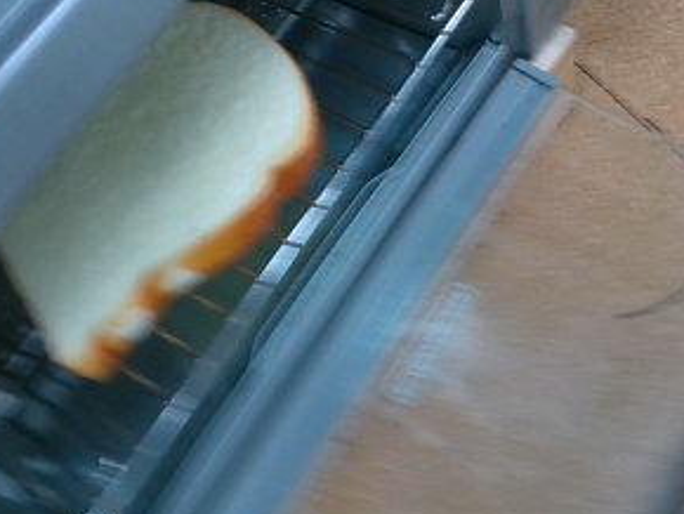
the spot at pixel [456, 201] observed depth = 33 centimeters
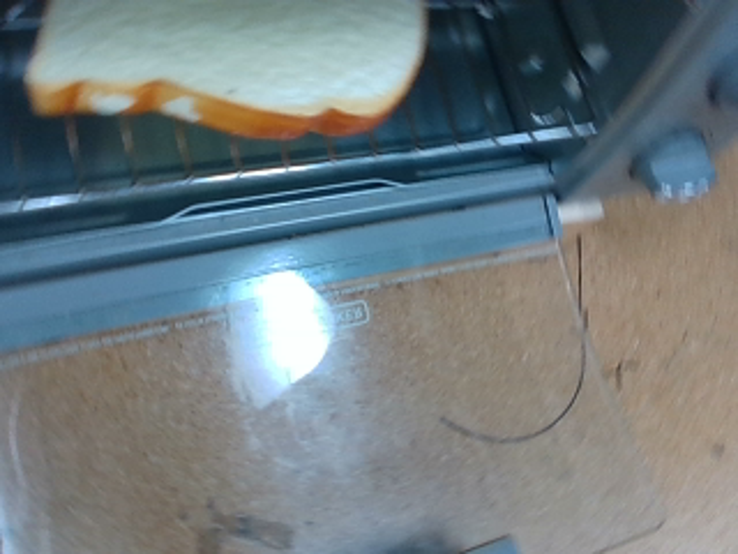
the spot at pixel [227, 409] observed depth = 36 centimeters
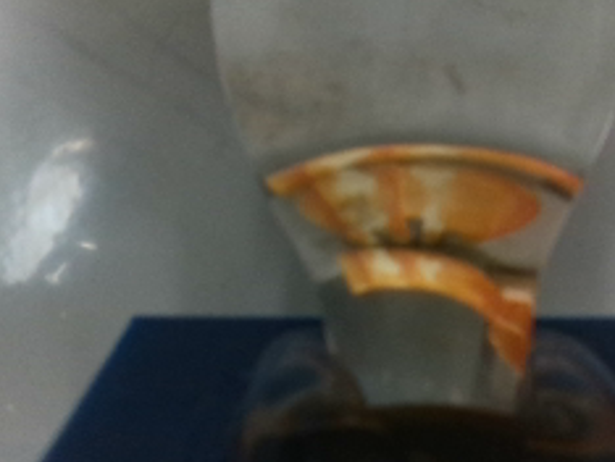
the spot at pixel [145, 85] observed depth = 10 centimeters
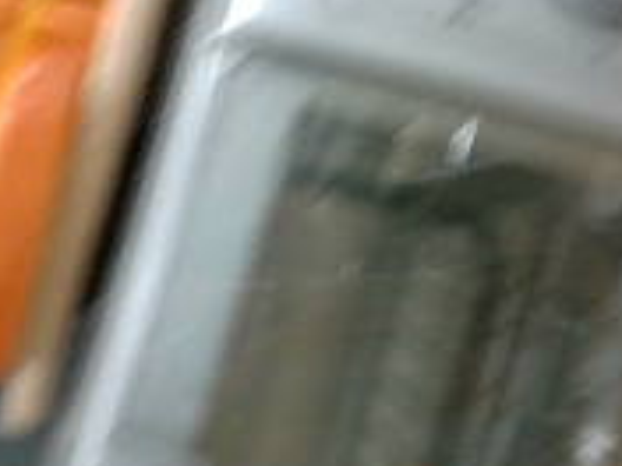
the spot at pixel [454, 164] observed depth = 22 centimeters
